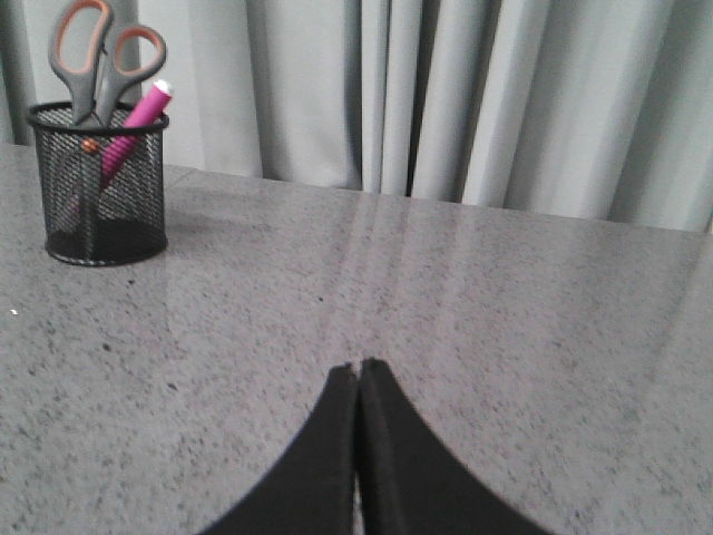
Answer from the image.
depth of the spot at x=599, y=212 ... 60.9 cm
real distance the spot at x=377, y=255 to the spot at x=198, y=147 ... 28.1 cm
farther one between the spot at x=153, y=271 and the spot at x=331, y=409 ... the spot at x=153, y=271
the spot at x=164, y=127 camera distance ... 37.7 cm
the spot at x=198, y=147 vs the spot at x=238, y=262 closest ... the spot at x=238, y=262
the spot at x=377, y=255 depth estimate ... 44.5 cm
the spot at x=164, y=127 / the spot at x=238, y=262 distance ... 10.7 cm
